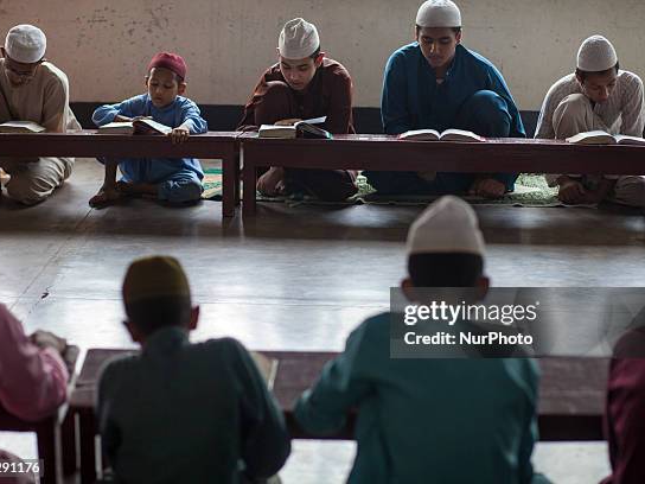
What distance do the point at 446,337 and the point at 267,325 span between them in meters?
3.58

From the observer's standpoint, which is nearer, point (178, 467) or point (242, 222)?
point (178, 467)

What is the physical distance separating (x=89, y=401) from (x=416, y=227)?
884 millimetres

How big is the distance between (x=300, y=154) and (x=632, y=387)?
6.68 meters

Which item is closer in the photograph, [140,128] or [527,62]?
[140,128]

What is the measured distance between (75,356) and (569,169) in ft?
20.3

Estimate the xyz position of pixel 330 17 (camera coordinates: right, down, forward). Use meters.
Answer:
(0.06, -1.77, 15.89)

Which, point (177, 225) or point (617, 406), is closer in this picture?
point (617, 406)

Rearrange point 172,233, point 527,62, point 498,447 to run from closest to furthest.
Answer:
1. point 498,447
2. point 172,233
3. point 527,62

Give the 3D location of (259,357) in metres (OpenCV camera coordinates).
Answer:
(-0.14, 0.26, 4.58)

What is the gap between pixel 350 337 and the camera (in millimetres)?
3968

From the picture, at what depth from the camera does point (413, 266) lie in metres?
3.91

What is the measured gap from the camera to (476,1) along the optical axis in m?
15.8

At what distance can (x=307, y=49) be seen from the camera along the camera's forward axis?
36.9 feet

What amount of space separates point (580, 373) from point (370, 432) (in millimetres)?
846

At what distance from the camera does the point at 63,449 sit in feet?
15.6

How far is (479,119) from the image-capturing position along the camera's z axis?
37.7 ft

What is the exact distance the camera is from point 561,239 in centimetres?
1013

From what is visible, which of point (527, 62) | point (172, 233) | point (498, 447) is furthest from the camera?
point (527, 62)

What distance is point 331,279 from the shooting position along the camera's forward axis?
8.68 meters

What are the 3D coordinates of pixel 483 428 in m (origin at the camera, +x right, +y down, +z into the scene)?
(0.30, 0.35, 3.77)

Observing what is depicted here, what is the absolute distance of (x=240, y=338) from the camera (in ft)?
23.7

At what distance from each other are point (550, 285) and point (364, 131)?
778 centimetres
